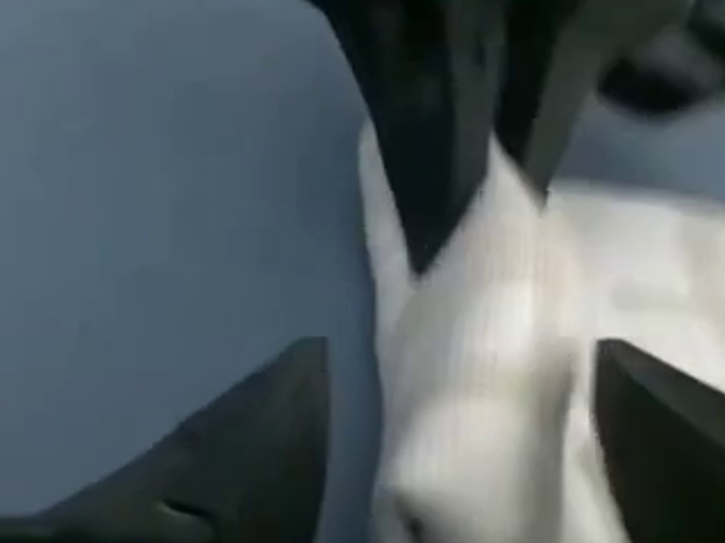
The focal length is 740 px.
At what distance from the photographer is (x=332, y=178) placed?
186 mm

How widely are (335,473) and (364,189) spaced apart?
0.257ft

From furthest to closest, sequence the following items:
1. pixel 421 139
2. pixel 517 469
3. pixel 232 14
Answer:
pixel 232 14
pixel 421 139
pixel 517 469

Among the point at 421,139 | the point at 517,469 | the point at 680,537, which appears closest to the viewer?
the point at 680,537

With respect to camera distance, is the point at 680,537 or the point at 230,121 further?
the point at 230,121

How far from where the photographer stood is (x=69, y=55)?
0.644 ft

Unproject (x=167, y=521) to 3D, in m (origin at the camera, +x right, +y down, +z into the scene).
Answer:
(-0.015, 0.019, 0.058)

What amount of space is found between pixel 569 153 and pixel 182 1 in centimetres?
13.0

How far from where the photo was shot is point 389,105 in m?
0.16

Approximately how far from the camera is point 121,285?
14.7cm

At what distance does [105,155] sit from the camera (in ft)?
0.57

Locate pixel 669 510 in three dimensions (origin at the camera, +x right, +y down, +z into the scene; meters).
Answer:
(0.034, 0.026, 0.080)

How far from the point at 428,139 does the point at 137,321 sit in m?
0.07

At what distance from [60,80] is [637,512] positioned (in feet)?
0.55

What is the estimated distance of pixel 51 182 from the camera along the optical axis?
16.2cm

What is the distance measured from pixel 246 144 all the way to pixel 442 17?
59mm

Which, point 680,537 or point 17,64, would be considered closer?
point 680,537

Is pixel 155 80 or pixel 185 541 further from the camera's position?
pixel 155 80

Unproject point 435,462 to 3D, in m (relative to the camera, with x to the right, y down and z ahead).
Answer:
(0.011, 0.028, 0.110)

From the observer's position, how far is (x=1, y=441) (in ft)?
0.39

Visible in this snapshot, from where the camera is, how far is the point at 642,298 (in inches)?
7.33

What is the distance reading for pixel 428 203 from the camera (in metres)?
0.16

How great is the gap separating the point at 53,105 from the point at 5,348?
0.07 metres
